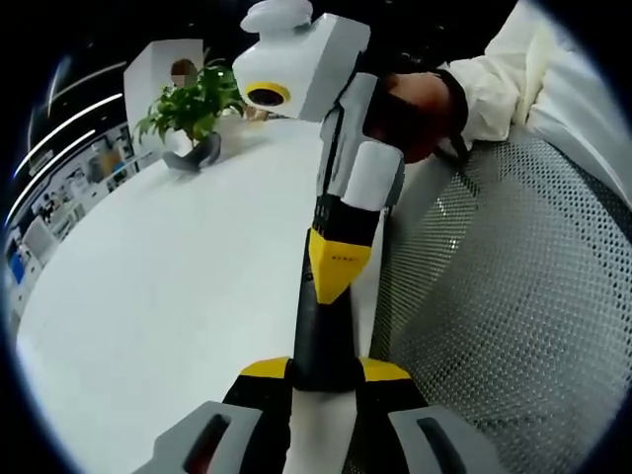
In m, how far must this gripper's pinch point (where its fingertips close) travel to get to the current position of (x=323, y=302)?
0.022

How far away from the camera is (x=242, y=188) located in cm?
32.1

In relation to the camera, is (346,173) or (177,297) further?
(177,297)

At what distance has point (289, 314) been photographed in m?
0.150

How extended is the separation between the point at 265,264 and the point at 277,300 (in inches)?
1.78

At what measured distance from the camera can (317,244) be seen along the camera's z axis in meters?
0.115

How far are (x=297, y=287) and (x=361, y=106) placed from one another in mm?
138

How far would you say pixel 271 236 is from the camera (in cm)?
22.0

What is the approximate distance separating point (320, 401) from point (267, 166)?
42.1 cm

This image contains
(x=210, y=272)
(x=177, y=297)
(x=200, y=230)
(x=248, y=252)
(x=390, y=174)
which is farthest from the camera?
(x=200, y=230)

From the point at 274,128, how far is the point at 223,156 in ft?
1.502

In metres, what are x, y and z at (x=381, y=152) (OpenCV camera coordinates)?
(0.024, -0.045, 0.081)

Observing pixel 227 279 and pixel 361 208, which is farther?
pixel 227 279

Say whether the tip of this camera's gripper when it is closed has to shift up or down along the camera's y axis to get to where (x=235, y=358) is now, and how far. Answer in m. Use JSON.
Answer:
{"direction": "down", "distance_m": 0.022}

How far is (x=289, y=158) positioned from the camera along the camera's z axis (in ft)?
1.416

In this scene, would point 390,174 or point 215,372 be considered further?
point 215,372

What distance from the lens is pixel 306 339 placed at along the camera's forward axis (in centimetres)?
11.7

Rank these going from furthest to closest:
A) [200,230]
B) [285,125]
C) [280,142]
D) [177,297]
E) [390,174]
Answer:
[285,125], [280,142], [200,230], [177,297], [390,174]

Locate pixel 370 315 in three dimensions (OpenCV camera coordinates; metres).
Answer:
(0.032, 0.045, 0.148)

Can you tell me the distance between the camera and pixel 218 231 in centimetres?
23.2

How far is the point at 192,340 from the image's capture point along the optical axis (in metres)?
0.129

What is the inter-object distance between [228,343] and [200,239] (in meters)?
0.148

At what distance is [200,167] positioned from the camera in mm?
454

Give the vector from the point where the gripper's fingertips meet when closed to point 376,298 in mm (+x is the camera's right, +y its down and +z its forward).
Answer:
(42, -16, 36)

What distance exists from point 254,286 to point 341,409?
0.119m

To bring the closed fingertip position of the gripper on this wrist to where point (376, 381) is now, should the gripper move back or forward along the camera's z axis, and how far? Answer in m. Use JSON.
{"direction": "back", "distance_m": 0.047}

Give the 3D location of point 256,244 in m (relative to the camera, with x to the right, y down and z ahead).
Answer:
(-0.075, -0.011, 0.211)
